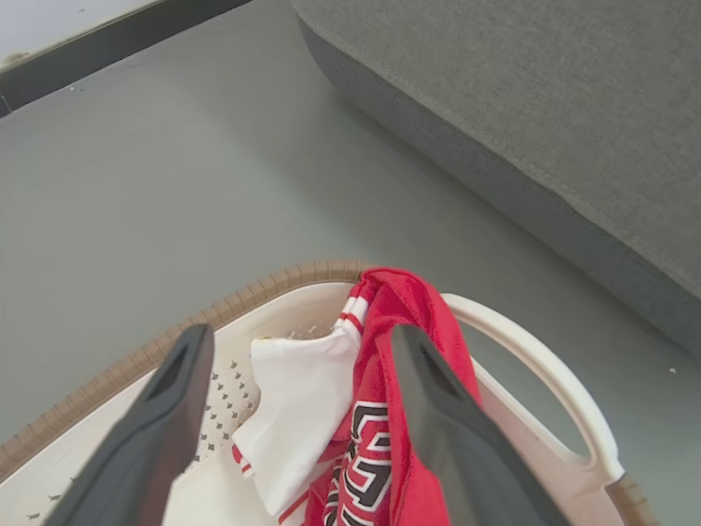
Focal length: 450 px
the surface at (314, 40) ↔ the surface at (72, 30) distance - 353 mm
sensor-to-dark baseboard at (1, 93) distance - 529 mm
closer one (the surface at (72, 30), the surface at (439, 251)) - the surface at (439, 251)
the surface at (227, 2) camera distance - 698 mm
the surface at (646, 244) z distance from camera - 305 mm
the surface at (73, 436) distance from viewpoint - 226 mm
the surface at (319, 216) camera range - 468 mm
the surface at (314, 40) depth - 433 mm
